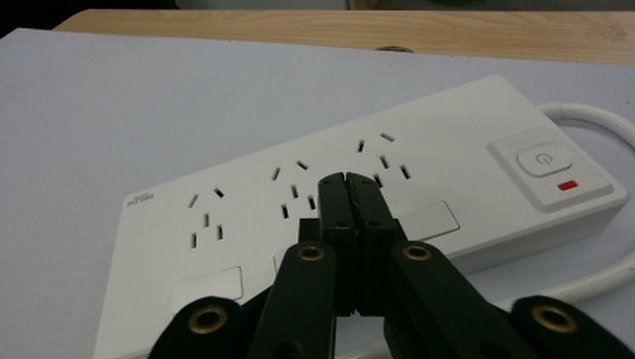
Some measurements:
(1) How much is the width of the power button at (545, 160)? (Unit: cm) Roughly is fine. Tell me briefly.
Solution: The real-world width of the power button at (545, 160) is close to 2 centimeters.
